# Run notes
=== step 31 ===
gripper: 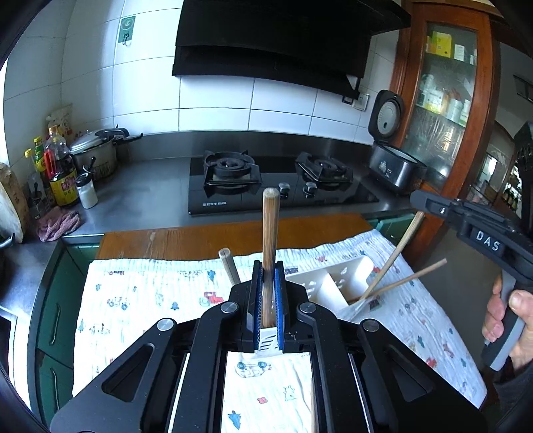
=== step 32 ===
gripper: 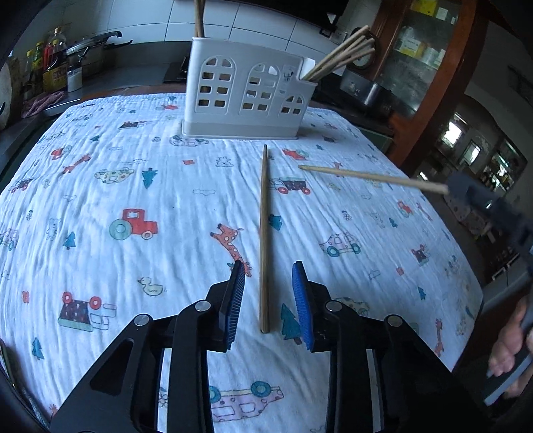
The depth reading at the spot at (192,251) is 6 inches.
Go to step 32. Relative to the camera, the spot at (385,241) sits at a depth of 9 inches.
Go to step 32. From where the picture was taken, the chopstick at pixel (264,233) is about 7 inches away.
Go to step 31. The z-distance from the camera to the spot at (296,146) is 40 inches.
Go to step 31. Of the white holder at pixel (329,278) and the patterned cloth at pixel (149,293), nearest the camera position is the white holder.
